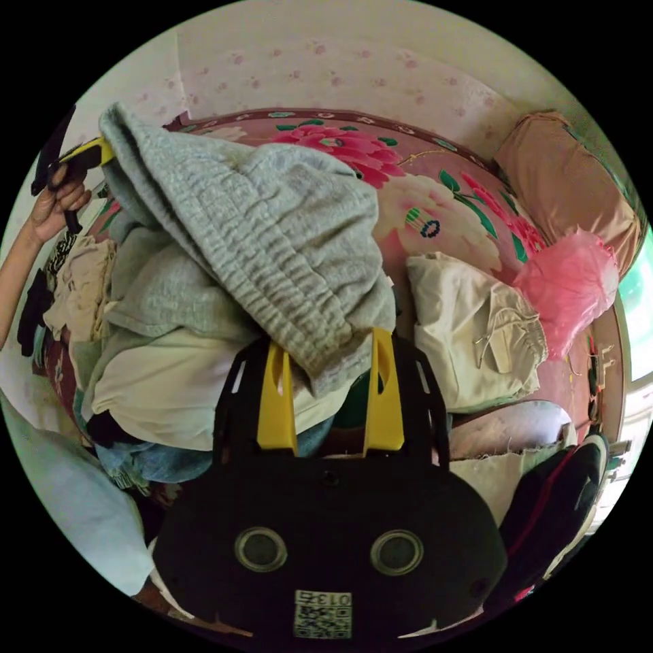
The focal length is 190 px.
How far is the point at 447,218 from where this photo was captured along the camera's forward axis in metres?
0.493

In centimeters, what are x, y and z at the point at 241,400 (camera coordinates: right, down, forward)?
(-3.7, 2.9, 7.3)

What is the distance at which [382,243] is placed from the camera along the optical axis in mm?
426

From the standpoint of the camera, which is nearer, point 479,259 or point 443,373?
point 443,373

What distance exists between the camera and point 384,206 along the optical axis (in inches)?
18.57

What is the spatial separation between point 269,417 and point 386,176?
0.782m

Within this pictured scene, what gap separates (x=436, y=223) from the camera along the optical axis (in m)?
0.476

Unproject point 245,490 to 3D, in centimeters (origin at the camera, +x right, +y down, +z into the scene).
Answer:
(-2.4, 4.5, 4.0)

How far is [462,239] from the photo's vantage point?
1.540ft

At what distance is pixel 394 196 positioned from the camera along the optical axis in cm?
49.4

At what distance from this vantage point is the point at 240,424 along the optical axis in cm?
6.5

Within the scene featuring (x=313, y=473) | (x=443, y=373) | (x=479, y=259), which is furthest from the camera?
(x=479, y=259)

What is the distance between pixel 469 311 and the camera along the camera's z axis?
31.9 centimetres

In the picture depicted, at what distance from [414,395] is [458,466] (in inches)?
10.01

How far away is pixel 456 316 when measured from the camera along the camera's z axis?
0.310 m

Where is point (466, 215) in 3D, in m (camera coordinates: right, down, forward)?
(0.513, -0.428, 0.517)

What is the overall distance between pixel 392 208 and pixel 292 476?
0.621 metres

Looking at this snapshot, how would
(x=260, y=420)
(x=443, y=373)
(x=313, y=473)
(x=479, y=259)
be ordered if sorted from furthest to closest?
(x=479, y=259), (x=443, y=373), (x=260, y=420), (x=313, y=473)

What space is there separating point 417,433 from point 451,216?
72.7cm

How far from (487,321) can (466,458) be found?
284mm

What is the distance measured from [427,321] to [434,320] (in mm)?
12

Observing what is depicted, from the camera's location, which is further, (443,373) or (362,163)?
(362,163)

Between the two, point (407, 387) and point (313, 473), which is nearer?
point (313, 473)
